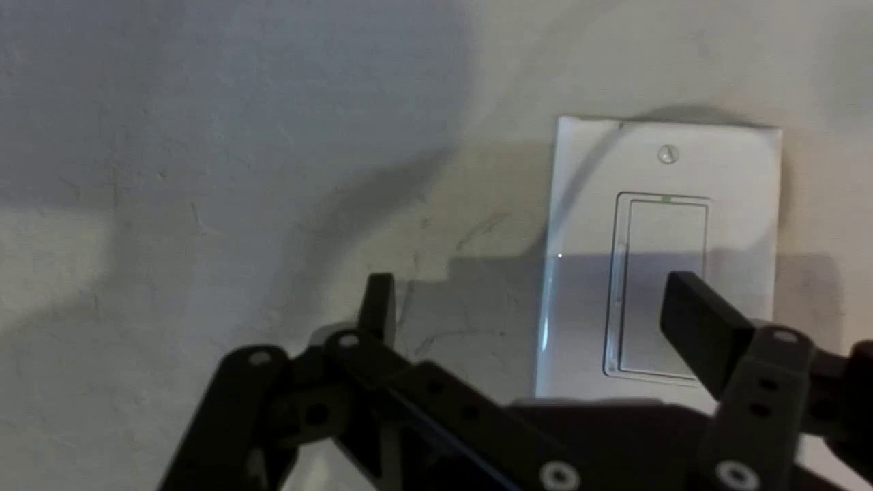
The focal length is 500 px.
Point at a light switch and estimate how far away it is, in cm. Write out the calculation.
Pixel: (659, 244)
Opposite edges: (649, 379), (663, 196)
Apparent size = sqrt((663 - 649)**2 + (379 - 196)**2) = 184 px
Actual size ~ 6.7 cm
Depth = focal length * actual size / apparent size = 500 * 6.7 / 184 = 18.2 cm
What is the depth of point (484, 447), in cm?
7.6
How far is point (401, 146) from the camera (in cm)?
20.2
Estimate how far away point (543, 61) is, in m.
0.197
